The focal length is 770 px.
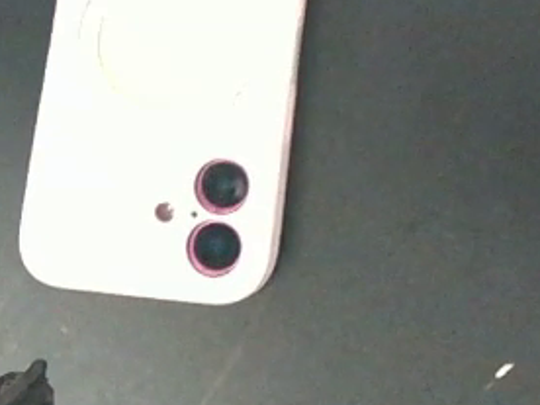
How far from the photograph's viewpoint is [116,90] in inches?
9.13

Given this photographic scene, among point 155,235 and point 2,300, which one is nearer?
point 155,235

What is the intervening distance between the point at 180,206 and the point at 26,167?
0.187ft

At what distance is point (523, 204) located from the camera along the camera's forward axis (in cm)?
21.6

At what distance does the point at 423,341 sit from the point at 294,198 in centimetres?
5.6

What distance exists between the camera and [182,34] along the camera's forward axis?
0.754ft

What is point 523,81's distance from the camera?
21.8 centimetres

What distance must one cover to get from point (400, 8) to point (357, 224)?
0.219 ft

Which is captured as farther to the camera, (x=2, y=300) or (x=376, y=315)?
(x=2, y=300)

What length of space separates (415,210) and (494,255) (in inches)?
1.02

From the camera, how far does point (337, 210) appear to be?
22.7cm

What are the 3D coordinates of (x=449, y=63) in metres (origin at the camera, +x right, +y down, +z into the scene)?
(0.054, -0.042, 0.223)

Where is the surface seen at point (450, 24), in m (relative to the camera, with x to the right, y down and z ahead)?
(0.055, -0.054, 0.224)

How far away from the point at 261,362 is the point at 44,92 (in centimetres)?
10.4

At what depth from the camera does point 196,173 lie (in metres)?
0.22

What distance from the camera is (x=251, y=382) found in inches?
8.97

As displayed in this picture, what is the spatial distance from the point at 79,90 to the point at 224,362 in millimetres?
91

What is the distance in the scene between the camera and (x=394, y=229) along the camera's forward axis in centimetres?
22.3

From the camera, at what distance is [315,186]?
229 mm

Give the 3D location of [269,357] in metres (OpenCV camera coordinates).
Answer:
(0.000, 0.044, 0.227)
